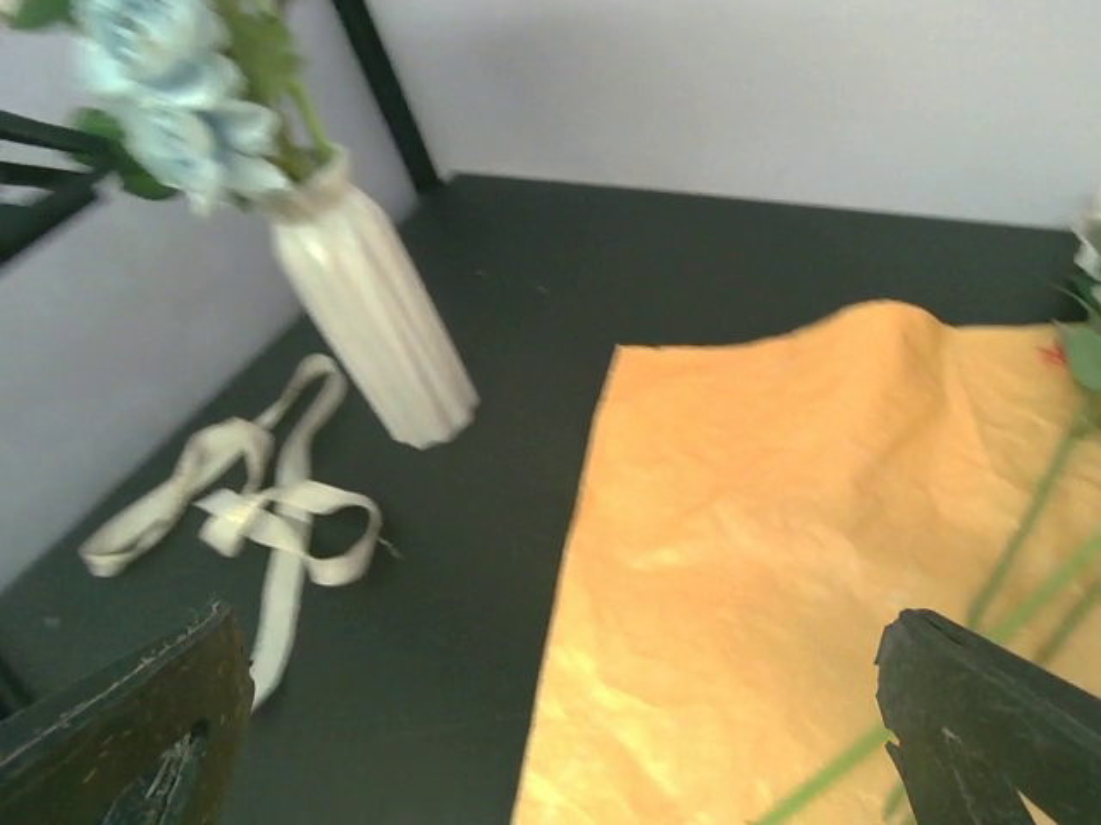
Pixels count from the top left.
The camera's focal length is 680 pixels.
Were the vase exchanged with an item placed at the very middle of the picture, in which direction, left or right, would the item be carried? Left.
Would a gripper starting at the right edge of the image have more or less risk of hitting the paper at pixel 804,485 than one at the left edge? More.
